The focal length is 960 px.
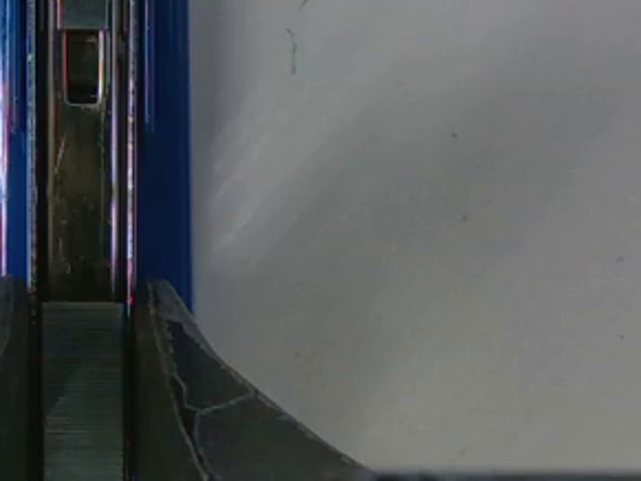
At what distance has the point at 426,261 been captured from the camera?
0.168 metres

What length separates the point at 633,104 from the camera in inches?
6.63

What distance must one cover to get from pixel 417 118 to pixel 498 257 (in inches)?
1.06

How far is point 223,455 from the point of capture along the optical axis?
8.1cm

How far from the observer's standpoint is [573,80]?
16.7 centimetres

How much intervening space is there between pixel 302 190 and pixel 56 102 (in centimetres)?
5.3

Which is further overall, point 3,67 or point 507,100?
point 507,100

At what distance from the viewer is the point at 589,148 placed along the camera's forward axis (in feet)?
0.553

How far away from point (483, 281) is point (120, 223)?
0.225 ft

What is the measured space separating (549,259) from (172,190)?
0.067m

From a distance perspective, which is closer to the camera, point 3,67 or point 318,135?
point 3,67

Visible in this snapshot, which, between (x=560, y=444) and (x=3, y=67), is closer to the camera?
(x=3, y=67)

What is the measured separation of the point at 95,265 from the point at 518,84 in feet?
0.257

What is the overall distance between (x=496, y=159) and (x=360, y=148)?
0.022 meters

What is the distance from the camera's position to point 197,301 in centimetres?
16.5

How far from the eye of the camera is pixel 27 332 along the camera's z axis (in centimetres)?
11.4

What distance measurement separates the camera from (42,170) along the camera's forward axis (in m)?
0.123

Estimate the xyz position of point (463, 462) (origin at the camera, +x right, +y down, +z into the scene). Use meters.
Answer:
(0.023, 0.038, 0.174)

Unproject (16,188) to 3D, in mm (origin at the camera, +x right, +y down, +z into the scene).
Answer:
(-42, -7, 126)

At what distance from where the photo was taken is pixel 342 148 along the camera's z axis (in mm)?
164

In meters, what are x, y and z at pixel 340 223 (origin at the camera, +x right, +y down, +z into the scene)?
(0.003, -0.003, 0.166)
